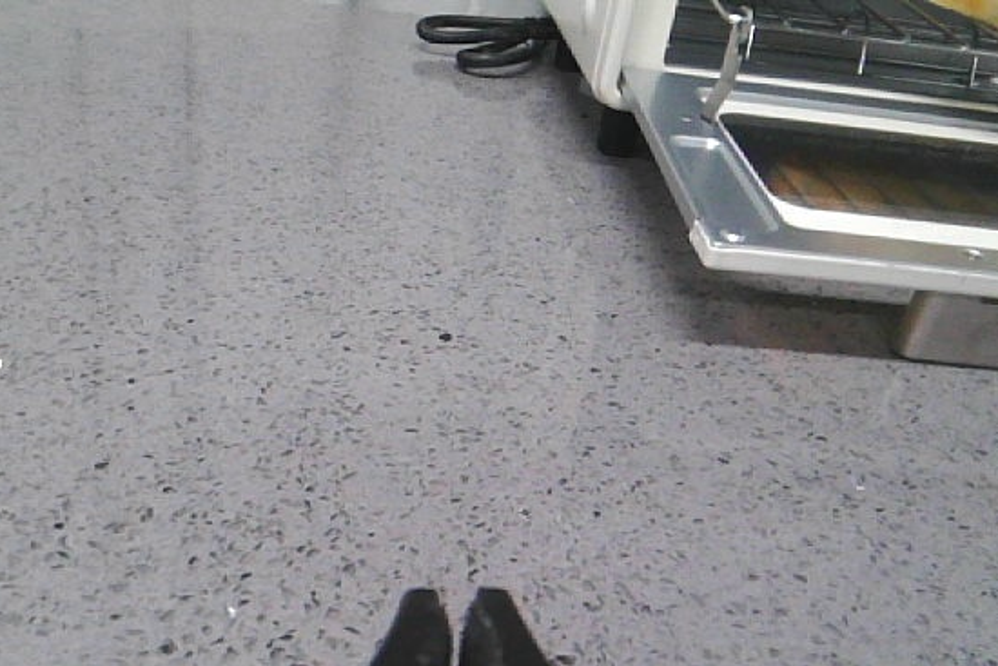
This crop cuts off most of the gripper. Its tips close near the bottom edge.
Find: distance between gripper tips and the white appliance seen at 835,98. Use centimetres. Round it. Digits only.
34

